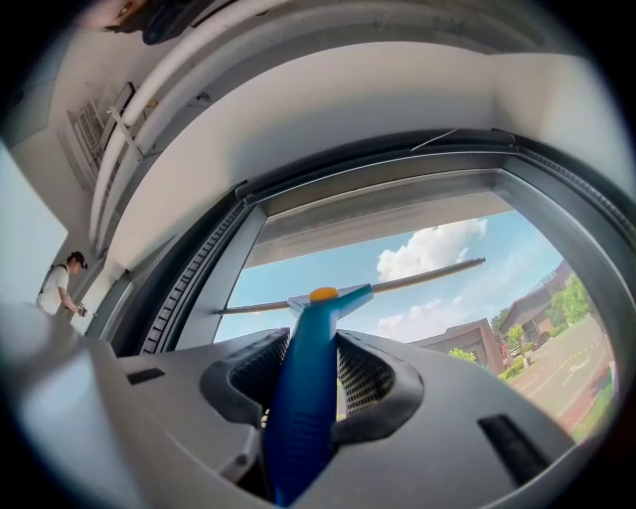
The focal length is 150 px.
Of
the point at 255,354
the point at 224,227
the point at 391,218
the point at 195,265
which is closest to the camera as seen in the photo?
the point at 255,354

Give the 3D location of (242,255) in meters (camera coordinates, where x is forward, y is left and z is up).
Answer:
(0.283, 0.137, 0.001)

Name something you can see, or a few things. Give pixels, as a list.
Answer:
- blue handle (304, 397)
- blade (398, 282)
- person (60, 282)

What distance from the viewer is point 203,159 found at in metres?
0.350

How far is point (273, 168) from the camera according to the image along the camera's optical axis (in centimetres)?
38.6

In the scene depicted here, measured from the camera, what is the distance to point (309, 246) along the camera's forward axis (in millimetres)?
390

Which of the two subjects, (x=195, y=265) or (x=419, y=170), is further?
(x=419, y=170)

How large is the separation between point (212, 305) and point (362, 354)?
21.5 centimetres

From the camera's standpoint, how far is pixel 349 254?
345 mm

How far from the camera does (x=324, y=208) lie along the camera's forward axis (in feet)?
1.272

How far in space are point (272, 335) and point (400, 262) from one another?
296mm

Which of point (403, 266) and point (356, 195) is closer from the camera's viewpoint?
point (403, 266)

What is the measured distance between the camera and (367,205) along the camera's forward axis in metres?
0.362

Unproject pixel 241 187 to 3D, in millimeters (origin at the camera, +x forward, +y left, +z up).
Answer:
(338, 176, 175)

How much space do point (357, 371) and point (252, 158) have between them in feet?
1.612

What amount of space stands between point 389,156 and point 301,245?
0.291 meters

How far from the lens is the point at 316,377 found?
0.071 meters

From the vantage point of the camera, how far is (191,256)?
0.637ft
